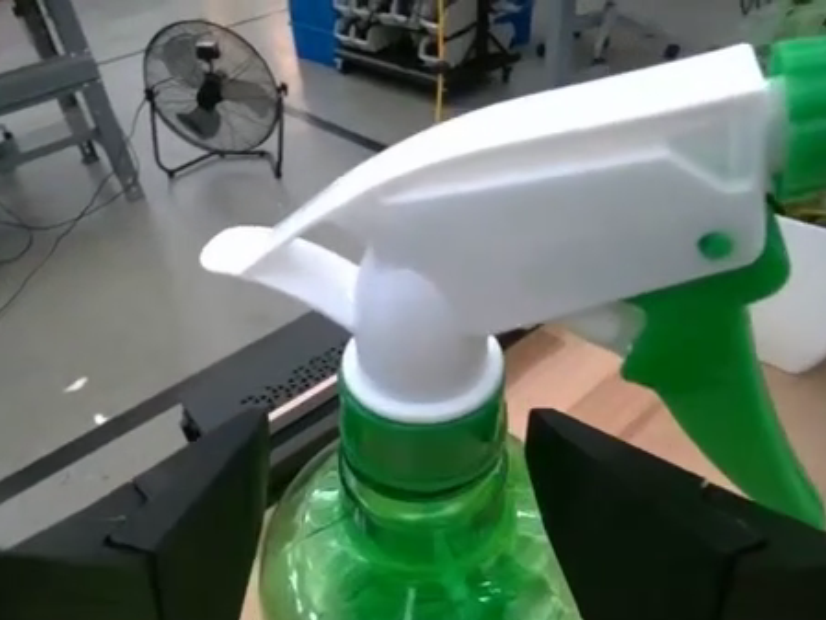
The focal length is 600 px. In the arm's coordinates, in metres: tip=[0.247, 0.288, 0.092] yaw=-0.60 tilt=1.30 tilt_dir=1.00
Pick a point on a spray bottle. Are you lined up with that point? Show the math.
Spray bottle: pixel (562, 210)
Spot straight below the gripper: (404, 441)
Offset right in the picture ≈ 0.024 m
Offset up in the picture ≈ -0.003 m
Picture right, in the arm's axes = (cos(yaw), sin(yaw)) = (cos(-0.60), sin(-0.60)) = (0.825, -0.565)
Picture up, in the arm's axes = (-sin(yaw), cos(yaw)) = (0.565, 0.825)
Move = offset right × picture right + offset up × picture up = 0.024 × (0.825, -0.565) + (-0.003) × (0.565, 0.825) = (0.018, -0.016) m
New position = tip + move = (0.247, 0.288) + (0.018, -0.016) = (0.265, 0.272) m
Length of the move = √(0.018² + (-0.016)²) = 0.024 m
Lined up (within 0.02 m)? 0.024 ≥ 0.02, so no
